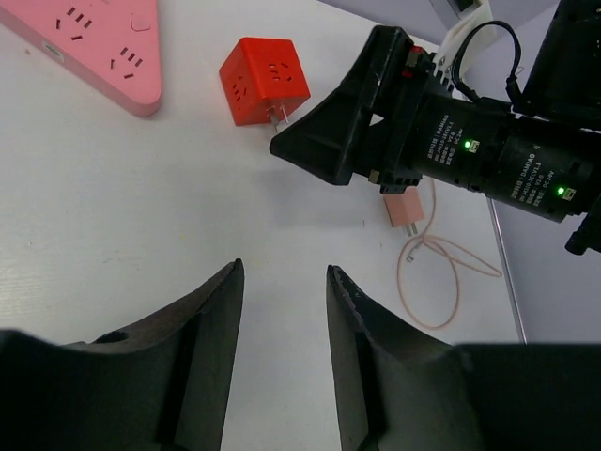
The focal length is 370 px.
1. Width of the red socket cube please. [centimeters] Tell me briefly.
7.7cm or so.
2. As seen in the photo, which lies farther from the camera: the plug seen at (406,210) or the red socket cube? Tell me briefly.
The plug is further away.
